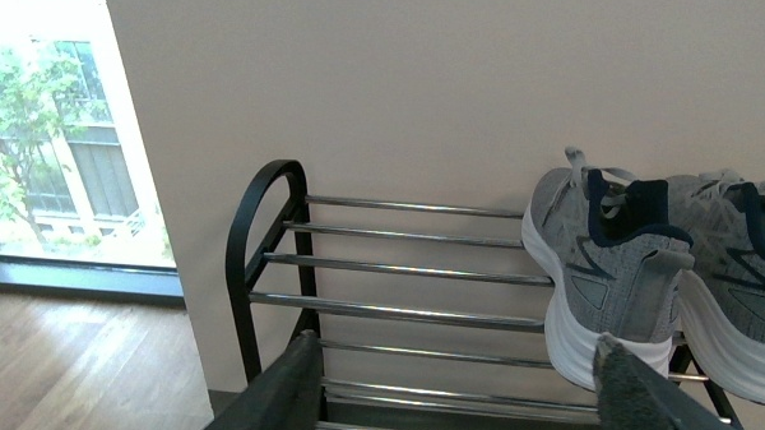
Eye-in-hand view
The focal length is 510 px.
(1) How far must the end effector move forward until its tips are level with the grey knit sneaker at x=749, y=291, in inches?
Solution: 7 inches.
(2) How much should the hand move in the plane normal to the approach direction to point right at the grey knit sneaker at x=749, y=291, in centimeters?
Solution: You'd move 21 centimeters right and 12 centimeters down.
